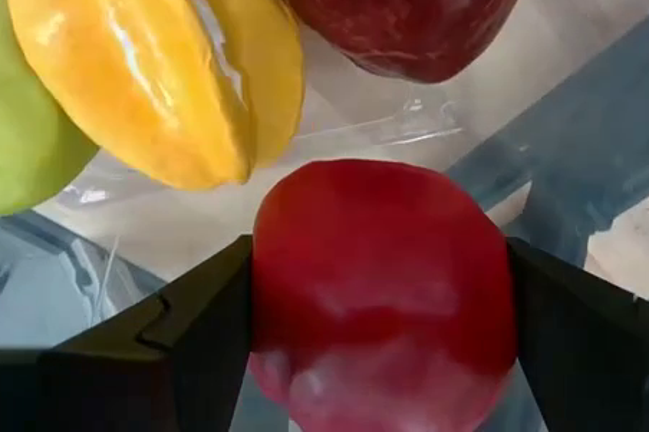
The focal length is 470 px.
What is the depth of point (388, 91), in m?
0.21
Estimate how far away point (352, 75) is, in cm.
20.1
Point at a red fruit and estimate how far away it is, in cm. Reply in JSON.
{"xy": [384, 346], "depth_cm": 8.2}
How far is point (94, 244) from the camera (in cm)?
24.1
